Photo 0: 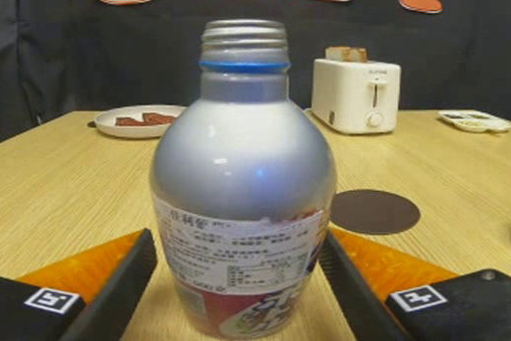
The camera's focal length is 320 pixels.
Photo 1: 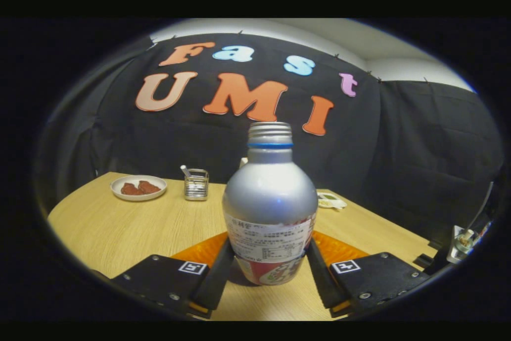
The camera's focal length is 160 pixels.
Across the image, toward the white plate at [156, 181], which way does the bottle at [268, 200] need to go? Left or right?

Left

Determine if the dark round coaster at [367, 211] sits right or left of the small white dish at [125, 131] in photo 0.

Right

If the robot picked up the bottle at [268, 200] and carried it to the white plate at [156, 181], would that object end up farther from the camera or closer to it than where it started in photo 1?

Farther

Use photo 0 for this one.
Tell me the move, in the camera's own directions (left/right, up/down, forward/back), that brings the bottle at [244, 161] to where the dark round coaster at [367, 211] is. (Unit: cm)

12.3 centimeters right, 7.8 centimeters down and 16.7 centimeters forward

